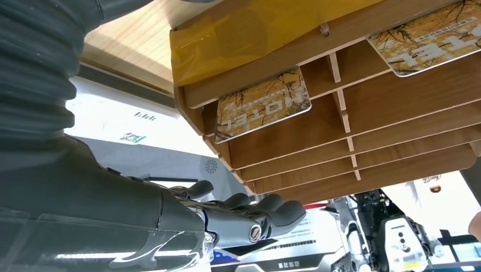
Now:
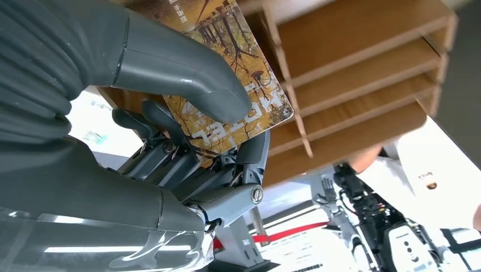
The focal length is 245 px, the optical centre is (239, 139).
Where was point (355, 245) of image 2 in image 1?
[351, 230]
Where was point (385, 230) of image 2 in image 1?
[383, 220]
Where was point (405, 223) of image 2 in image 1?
[402, 215]
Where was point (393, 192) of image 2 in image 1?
[397, 190]
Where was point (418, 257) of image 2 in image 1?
[410, 248]
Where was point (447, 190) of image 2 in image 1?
[451, 195]
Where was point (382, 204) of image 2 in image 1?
[383, 195]
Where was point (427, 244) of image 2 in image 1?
[420, 235]
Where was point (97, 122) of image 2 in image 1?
[138, 126]
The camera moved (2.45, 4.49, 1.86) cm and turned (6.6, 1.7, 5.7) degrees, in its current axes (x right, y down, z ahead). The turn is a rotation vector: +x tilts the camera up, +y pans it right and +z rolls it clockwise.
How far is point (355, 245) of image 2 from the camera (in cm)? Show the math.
In image 1: (351, 230)
Lens distortion: small
Corrected for the turn = (351, 230) rotated by (-6.6, -1.7, -5.7) degrees = (358, 250)
Parallax in y = 250 - 245 = 5 px, too small to triangulate
Depth by eye: about 170.0 cm
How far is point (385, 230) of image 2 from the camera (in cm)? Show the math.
In image 1: (383, 220)
Lens distortion: small
Corrected for the turn = (383, 220) rotated by (-6.6, -1.7, -5.7) degrees = (388, 236)
Parallax in y = 236 - 230 = 6 px, too small to triangulate
Depth by eye: about 168.4 cm
